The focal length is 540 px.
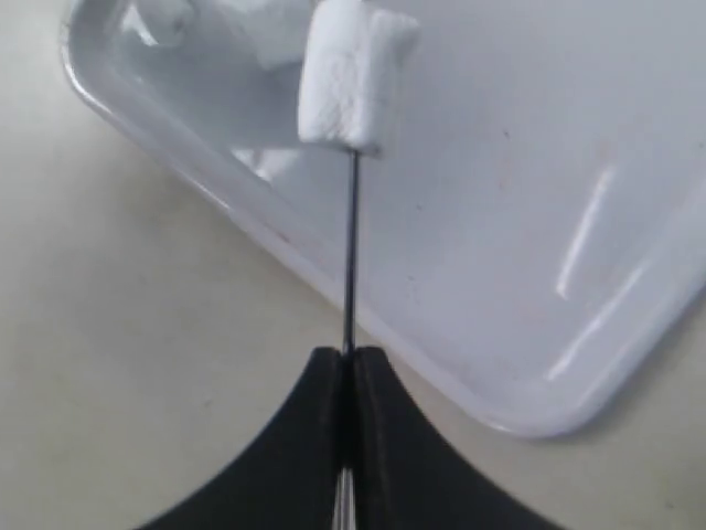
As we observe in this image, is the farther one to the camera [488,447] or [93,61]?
[93,61]

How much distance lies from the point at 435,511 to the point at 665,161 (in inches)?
6.68

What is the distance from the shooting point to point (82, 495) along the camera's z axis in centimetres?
25.1

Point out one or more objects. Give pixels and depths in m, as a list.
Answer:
- tray [530, 221]: 0.199 m
- rod [350, 244]: 0.213 m

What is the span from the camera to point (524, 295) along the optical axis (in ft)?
0.655

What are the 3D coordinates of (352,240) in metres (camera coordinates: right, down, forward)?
(0.000, -0.001, 0.213)

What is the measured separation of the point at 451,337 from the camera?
0.203 metres

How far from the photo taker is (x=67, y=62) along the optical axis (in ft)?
0.806

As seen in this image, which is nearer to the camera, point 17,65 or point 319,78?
point 319,78

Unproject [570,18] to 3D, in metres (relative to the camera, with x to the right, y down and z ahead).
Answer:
(0.078, -0.080, 0.195)

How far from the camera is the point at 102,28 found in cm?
24.1

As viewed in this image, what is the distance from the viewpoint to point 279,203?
0.725 ft

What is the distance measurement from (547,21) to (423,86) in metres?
0.049

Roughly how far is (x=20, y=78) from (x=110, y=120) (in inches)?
2.24

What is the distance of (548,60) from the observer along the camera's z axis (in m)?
0.197

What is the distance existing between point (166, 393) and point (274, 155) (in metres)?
0.114

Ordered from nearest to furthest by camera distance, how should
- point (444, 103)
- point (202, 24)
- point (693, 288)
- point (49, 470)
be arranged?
point (693, 288)
point (444, 103)
point (202, 24)
point (49, 470)

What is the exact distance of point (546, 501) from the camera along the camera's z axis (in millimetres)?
197
